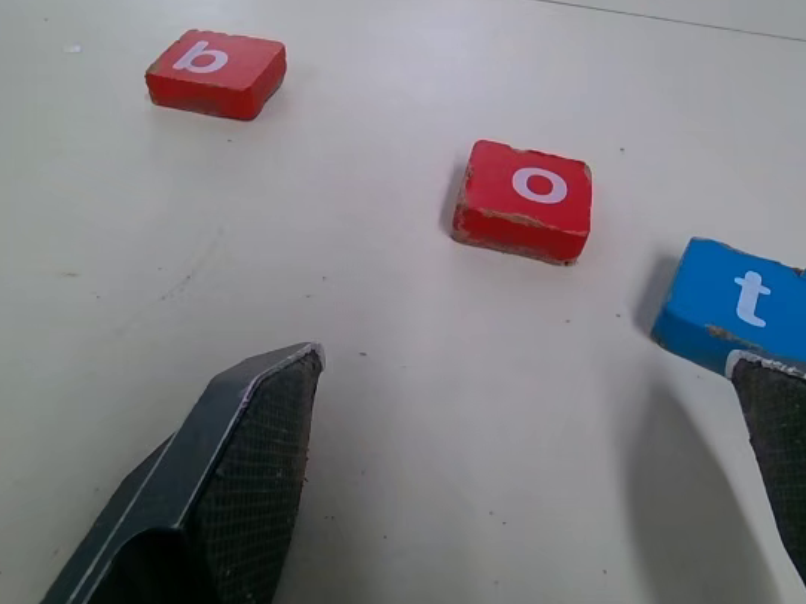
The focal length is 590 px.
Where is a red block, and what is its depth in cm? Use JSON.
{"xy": [213, 73], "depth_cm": 16.0}
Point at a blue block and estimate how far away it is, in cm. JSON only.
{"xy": [732, 299], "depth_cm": 12.1}
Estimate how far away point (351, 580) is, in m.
0.089
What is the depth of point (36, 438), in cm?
9.9
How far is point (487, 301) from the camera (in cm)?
12.9
